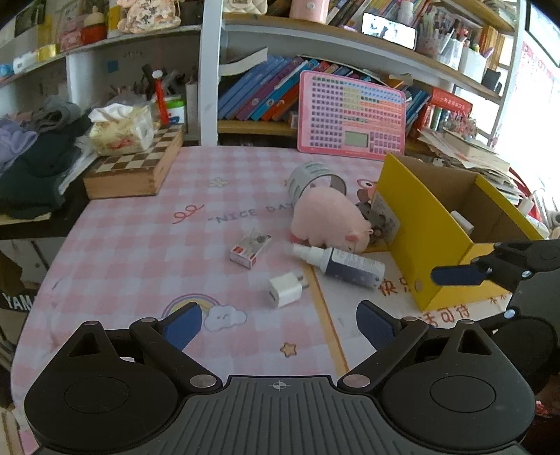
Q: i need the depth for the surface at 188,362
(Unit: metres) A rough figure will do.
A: Approximately 0.07 m
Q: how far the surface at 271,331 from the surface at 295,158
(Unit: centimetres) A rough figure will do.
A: Approximately 44 cm
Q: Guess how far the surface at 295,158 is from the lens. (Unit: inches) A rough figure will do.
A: Approximately 23 in
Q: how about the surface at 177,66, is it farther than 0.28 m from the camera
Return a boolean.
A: True
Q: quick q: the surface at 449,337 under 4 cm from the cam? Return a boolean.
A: False
